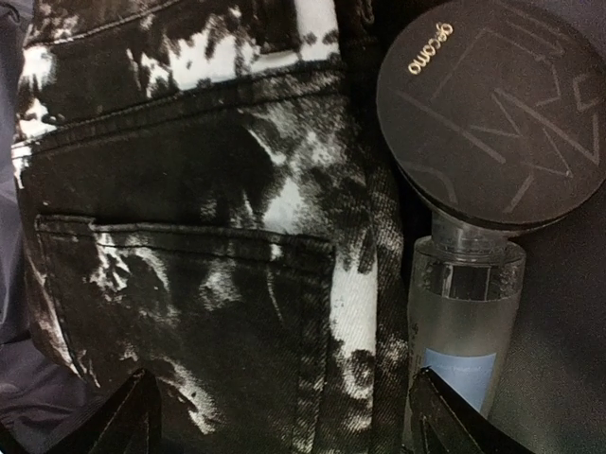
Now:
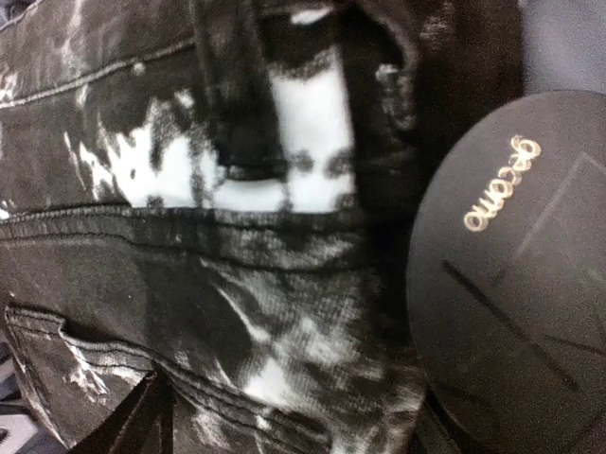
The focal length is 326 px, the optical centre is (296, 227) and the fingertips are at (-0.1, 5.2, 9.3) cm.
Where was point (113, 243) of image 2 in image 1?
[158, 129]
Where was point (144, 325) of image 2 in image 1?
[174, 191]
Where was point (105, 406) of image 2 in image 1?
[120, 304]
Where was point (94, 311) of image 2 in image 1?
[126, 199]
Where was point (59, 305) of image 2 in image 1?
[91, 205]
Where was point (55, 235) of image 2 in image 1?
[102, 135]
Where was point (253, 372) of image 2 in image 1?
[274, 194]
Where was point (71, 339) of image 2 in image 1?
[103, 226]
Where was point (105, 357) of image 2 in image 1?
[131, 238]
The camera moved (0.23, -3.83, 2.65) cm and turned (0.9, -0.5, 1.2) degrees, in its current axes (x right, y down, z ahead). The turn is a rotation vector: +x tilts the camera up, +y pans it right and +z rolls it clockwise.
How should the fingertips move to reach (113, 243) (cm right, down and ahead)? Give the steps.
Match in image 1: (158, 129)
Lens distortion: too large to triangulate
Estimated depth ≈ 8.1 cm
Right of the camera ≈ -5.1 cm
Down from the camera ≈ 0.4 cm
Offset = (right, down, depth) − fingertips = (-5.1, 0.4, 8.1) − (-0.1, 5.2, 9.3) = (-5.0, -4.8, -1.2) cm
Would the fingertips close on that exact spot? no
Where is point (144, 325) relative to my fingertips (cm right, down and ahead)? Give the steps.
Match in image 1: (174, 191)
Lens distortion: too large to triangulate
Estimated depth ≈ 8.3 cm
Right of the camera ≈ -4.3 cm
Down from the camera ≈ 2.8 cm
Offset = (right, down, depth) − fingertips = (-4.3, 2.8, 8.3) − (-0.1, 5.2, 9.3) = (-4.2, -2.4, -1.0) cm
Would the fingertips close on that exact spot? no
